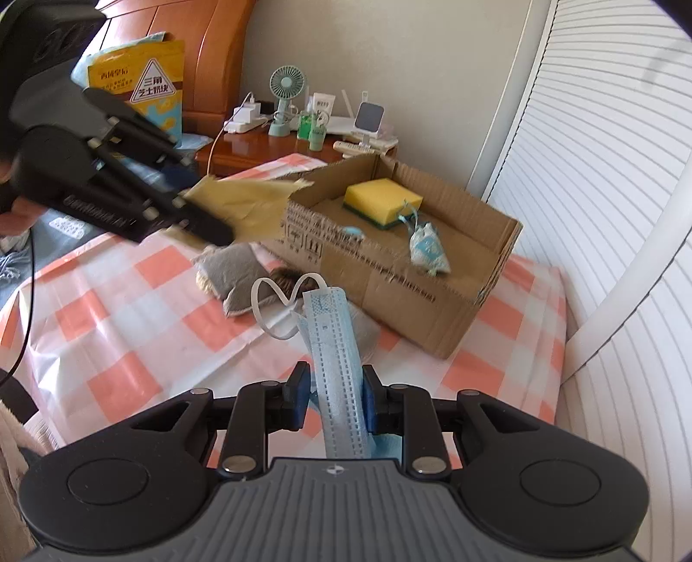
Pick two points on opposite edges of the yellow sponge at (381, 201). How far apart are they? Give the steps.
True size ≈ 8.1 cm
Opposite edges: (351, 185), (406, 215)
Size in the image = √((406 − 351)² + (215 − 185)²) = 63 px
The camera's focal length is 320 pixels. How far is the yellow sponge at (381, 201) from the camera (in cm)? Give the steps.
Distance from the camera = focal length × true size ÷ size in the image = 320 × 8.1 ÷ 63 = 41.1 cm
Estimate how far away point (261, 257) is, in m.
0.357
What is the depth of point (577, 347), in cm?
32.5
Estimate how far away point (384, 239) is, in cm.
38.5
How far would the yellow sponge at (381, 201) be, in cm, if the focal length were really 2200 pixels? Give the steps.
Distance from the camera = focal length × true size ÷ size in the image = 2200 × 8.1 ÷ 63 = 282.9 cm
